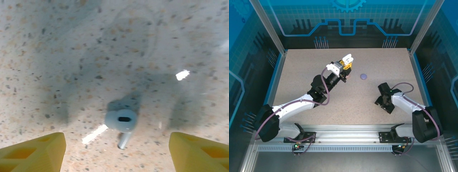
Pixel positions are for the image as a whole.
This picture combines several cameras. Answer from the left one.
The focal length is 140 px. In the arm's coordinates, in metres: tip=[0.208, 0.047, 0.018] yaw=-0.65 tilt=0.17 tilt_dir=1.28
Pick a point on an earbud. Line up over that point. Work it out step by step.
Earbud: pixel (120, 121)
Going straight down, the gripper lands at: (117, 130)
Error right in the picture: about 0.003 m
Error up in the picture: about 0.015 m
Picture right, in the arm's axes = (cos(yaw), sin(yaw)) = (cos(-0.65), sin(-0.65)) = (0.796, -0.605)
Picture up, in the arm's axes = (-sin(yaw), cos(yaw)) = (0.605, 0.796)
Move = error right * picture right + error up * picture up = 0.003 * (0.796, -0.605) + 0.015 * (0.605, 0.796) = (0.011, 0.010) m
Goal = tip + move = (0.208, 0.047) + (0.011, 0.010) = (0.219, 0.057) m
Length of the move = sqrt(0.011^2 + 0.010^2) = 0.015 m
Lined up to begin with (within 0.02 m)? 0.015 < 0.02, so yes
